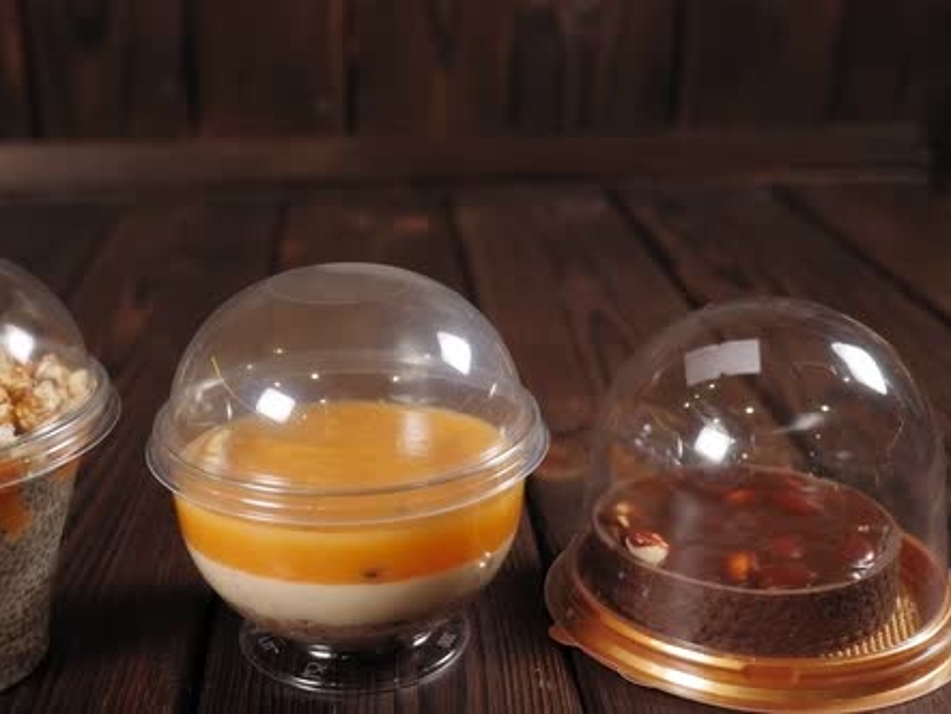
What is the depth value of the dark caramel dessert near (745, 560), in mm? Answer in JSON.

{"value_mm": 536}

For this image, determine the depth of the spot at (22, 601). Report lengths in mm. Answer in JSON.

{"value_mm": 518}

depth from camera for the clear plastic container near (347, 467)
Report lengths in mm. Answer in JSON.

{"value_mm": 505}

what is distance between the spot at (455, 353) and the clear plastic container near (347, 467)
Report lengths in mm. Answer in JSON.

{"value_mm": 46}

